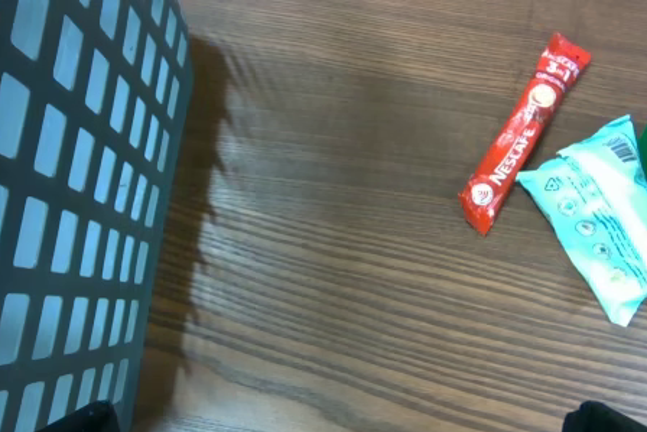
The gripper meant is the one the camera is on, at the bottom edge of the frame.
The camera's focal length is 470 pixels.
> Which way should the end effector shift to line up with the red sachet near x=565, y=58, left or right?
Going by the photo, right.
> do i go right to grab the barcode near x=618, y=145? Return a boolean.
true
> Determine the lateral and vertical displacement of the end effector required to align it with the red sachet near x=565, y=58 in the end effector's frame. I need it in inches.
Move the gripper 6.1in right and 2.2in up.
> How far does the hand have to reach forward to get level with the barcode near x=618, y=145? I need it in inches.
9.2in from the fingertips.
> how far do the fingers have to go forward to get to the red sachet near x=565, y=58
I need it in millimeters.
It's 293mm.
